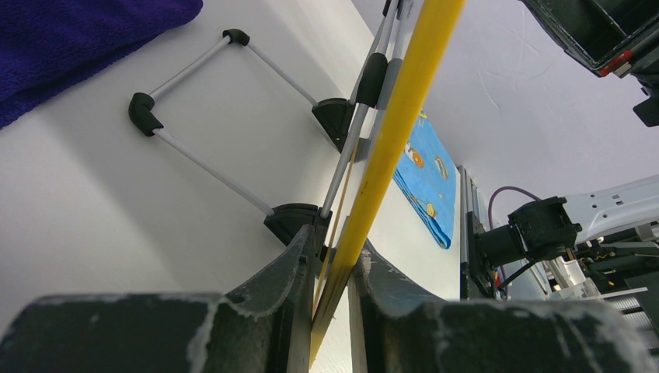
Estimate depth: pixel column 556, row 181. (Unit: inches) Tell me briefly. The depth of pixel column 556, row 181 is 31.9in.
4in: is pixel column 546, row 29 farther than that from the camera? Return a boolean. True
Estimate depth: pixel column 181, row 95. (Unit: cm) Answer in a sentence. The range from the camera to pixel column 181, row 95 is 22.0cm.
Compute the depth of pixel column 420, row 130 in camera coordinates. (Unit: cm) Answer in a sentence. From where the picture was taken, pixel column 420, row 130 is about 61.1cm away.
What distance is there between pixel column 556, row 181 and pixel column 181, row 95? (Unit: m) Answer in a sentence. The distance separating pixel column 556, row 181 and pixel column 181, row 95 is roughly 0.870m.
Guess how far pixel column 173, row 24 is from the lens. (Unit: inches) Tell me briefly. Measured from the camera, pixel column 173, row 24 is 9.2in away.
